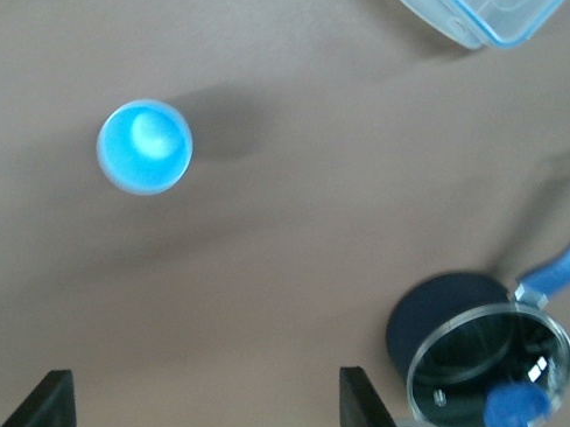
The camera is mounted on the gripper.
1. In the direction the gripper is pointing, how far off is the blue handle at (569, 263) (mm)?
240 mm forward.
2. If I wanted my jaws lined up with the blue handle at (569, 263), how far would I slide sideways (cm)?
31.5 cm right, approximately.
